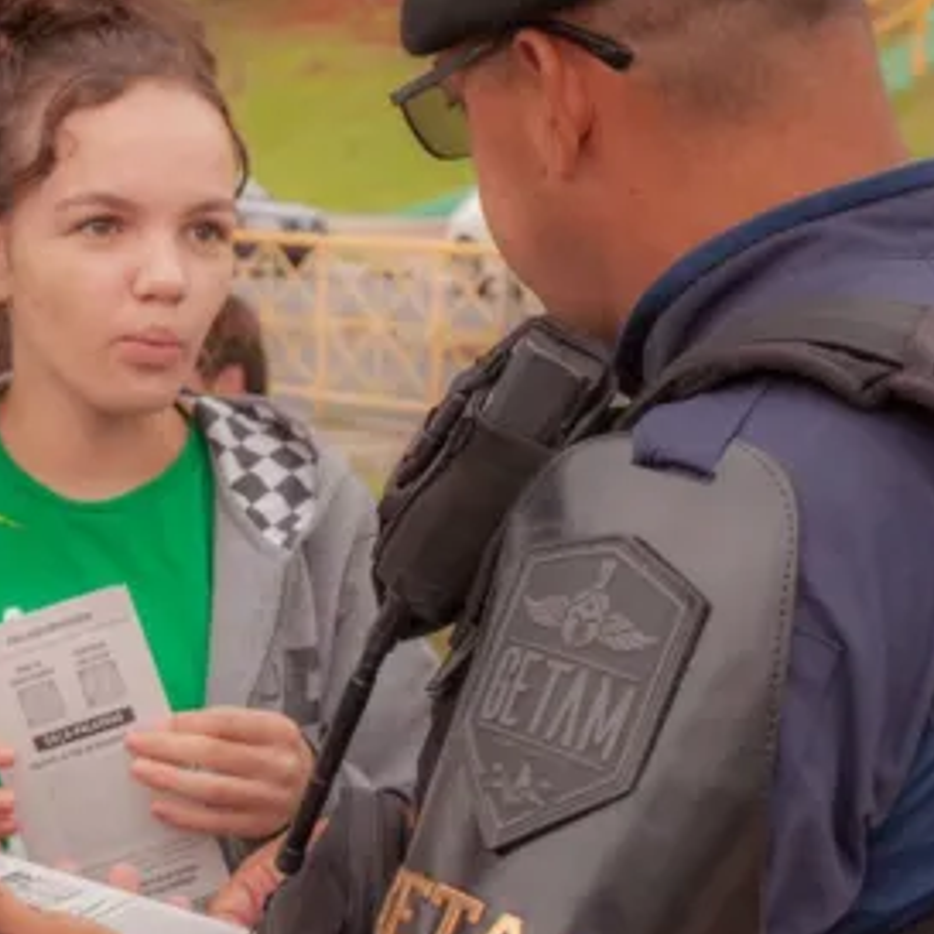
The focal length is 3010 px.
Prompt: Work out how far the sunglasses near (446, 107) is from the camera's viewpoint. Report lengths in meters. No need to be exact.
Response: 1.33 m

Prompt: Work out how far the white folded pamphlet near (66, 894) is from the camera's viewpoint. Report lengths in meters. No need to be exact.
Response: 1.41 m

